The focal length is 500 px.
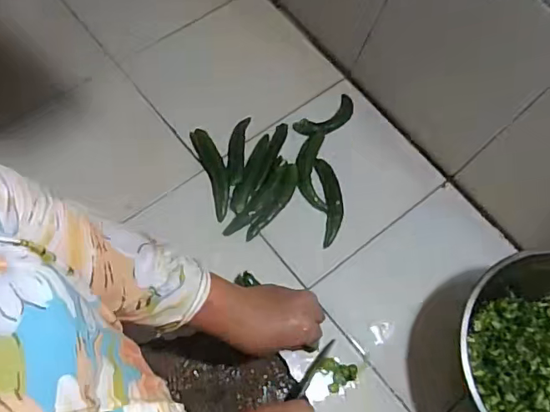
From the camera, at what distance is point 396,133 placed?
70.8cm

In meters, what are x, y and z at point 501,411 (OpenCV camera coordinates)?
(0.229, 0.214, 0.533)

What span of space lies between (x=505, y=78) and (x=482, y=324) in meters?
0.311

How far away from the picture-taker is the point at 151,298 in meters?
0.413

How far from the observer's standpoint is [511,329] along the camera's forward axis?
1.947 ft

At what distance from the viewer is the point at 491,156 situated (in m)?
0.765

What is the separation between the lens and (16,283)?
231 millimetres

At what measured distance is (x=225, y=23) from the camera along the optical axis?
2.476 ft

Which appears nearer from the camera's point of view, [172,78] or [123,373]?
[123,373]

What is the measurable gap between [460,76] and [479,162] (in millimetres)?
136

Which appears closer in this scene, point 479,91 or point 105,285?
point 105,285

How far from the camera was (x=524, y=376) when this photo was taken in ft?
1.830

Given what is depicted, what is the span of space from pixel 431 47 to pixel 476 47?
5.2cm

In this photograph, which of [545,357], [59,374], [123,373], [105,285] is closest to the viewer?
[59,374]

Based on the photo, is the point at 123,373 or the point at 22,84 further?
the point at 22,84

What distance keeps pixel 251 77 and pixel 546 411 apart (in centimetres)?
56.3

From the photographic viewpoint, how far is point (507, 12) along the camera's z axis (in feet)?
2.063

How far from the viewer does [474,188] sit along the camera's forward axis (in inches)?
31.13

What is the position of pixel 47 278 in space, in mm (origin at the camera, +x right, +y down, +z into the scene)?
(-124, 39, 254)

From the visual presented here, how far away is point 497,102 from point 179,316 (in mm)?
519

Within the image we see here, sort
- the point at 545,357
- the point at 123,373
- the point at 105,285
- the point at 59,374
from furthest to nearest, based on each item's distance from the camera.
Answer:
the point at 545,357 > the point at 105,285 > the point at 123,373 > the point at 59,374

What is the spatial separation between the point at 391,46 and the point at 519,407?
458 mm

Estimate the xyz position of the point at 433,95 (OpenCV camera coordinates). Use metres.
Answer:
(0.211, -0.148, 0.738)
